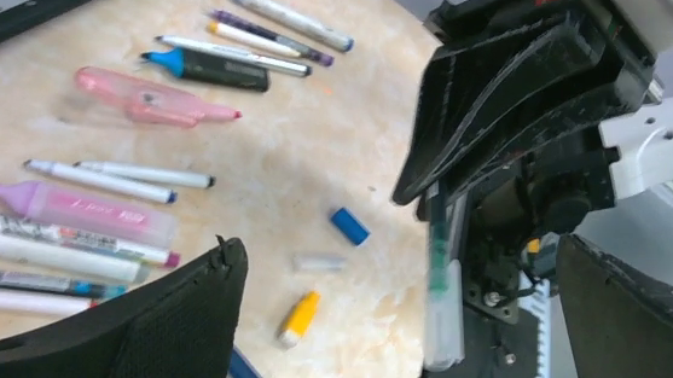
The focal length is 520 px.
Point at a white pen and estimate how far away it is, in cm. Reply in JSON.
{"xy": [116, 185], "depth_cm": 32.7}
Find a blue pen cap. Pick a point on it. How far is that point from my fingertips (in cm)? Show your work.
Where the fingertips would meet: at (404, 248), depth ≈ 14.9 cm
Blue pen cap: at (348, 225), depth ≈ 41.5 cm
Forward = object depth - fingertip depth = 41.5 - 14.9 = 26.6 cm
Right of the fingertips ≈ -4.5 cm
Down from the fingertips ≈ 1.7 cm
Distance = √(forward² + right² + down²) = √(26.6² + (-4.5)² + 1.7²) = 27.0 cm
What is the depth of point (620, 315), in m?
0.104
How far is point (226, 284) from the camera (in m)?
0.127
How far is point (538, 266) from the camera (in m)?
0.526
